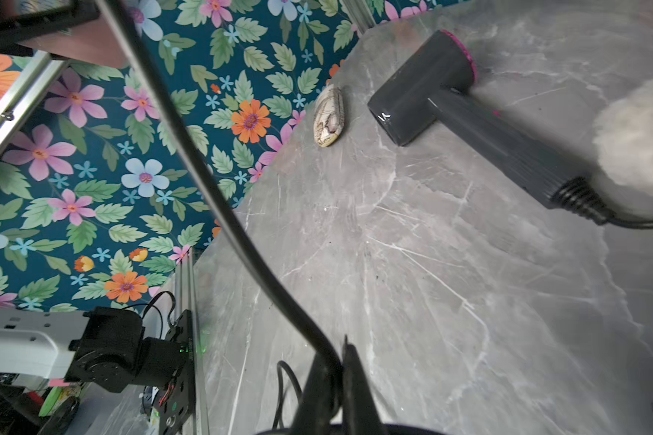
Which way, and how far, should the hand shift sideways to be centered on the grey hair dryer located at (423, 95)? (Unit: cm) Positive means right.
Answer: 10.6
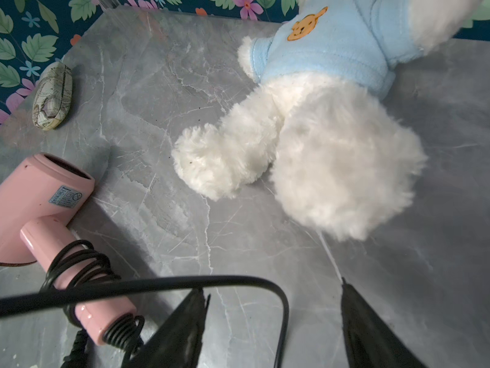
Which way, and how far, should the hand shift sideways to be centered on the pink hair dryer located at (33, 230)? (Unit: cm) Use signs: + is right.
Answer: -26.1
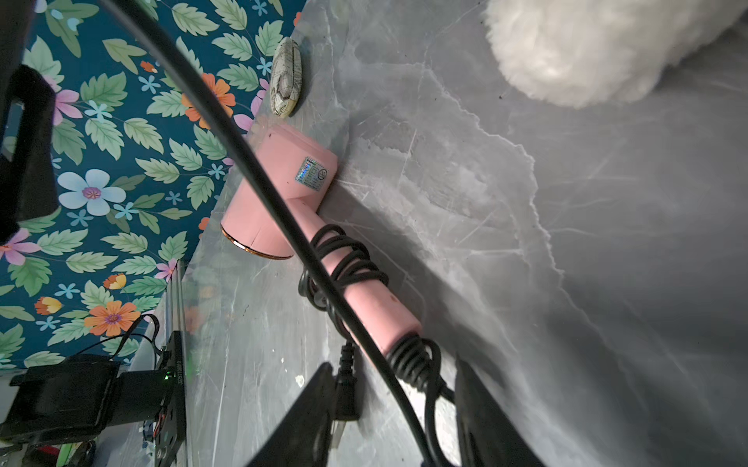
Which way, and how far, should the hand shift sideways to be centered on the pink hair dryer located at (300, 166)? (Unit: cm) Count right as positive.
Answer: -8.0
